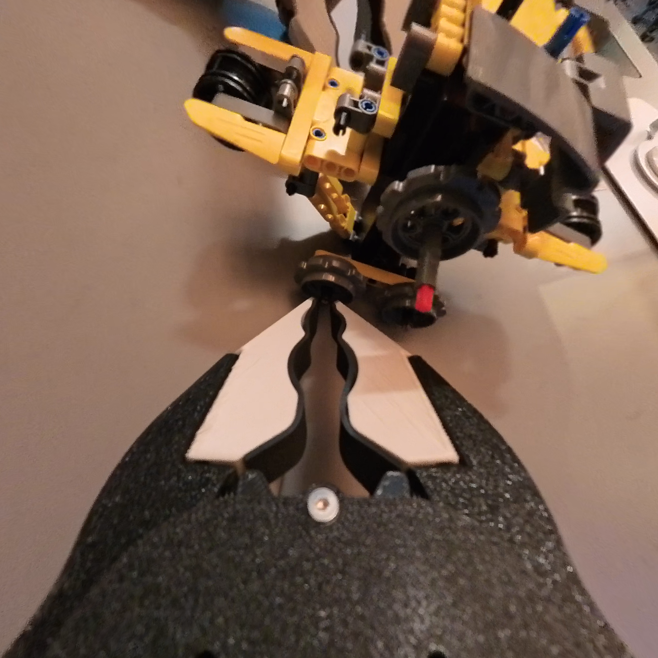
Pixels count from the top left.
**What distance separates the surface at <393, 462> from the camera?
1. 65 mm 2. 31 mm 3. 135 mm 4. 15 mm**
1.

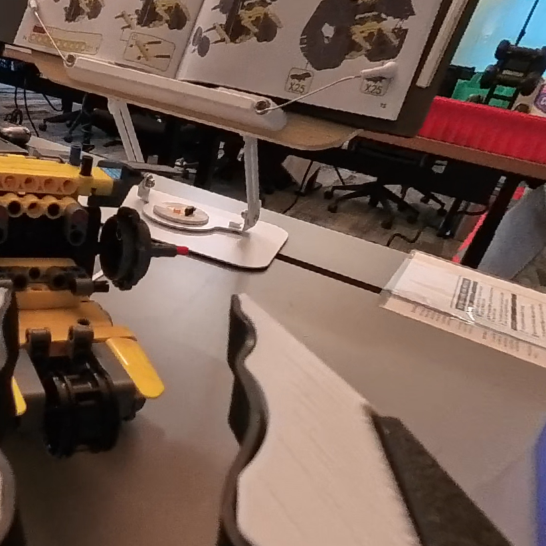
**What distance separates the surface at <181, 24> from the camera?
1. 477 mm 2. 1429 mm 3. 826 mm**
1.

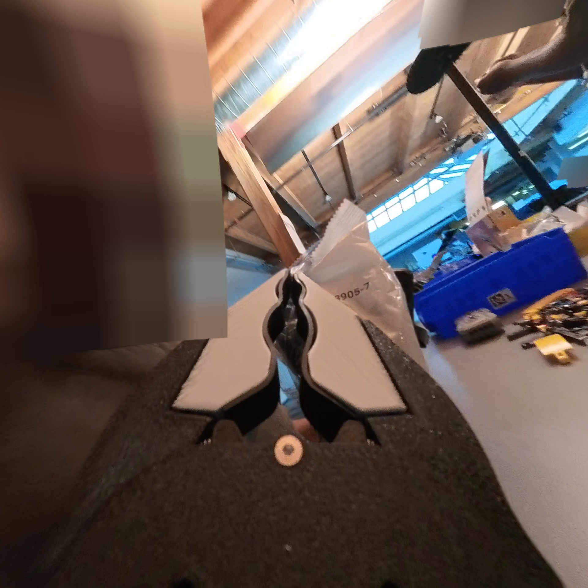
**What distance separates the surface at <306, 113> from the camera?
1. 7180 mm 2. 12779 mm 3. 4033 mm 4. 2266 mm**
4.

